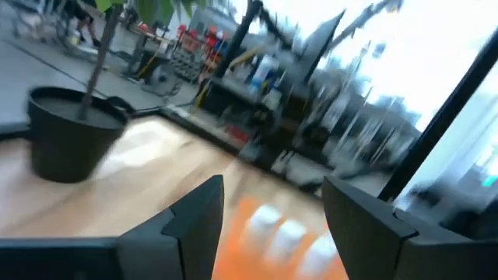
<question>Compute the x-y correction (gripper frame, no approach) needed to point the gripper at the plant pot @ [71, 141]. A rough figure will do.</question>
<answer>Shift 24 cm left and 5 cm down.</answer>
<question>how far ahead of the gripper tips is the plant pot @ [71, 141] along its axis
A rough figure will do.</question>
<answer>About 20 cm along the axis.</answer>
